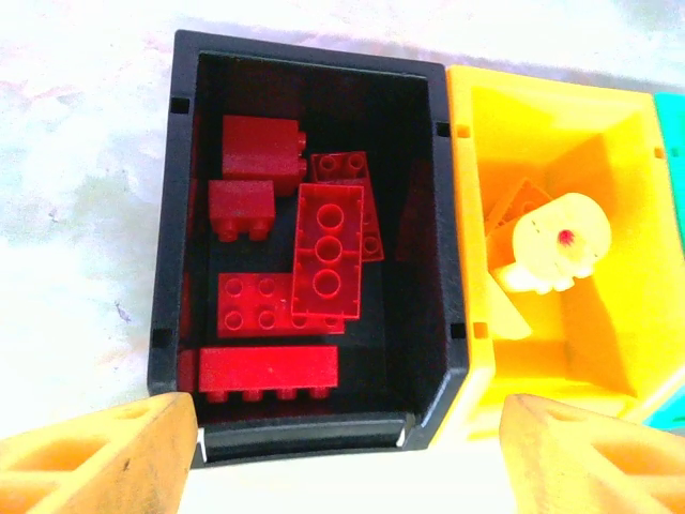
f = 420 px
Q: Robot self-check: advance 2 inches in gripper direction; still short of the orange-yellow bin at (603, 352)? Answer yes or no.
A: Yes
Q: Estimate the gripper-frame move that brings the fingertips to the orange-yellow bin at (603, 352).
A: Right 5.8 inches / down 3.6 inches / forward 4.6 inches
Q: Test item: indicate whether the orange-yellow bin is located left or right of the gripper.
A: Right
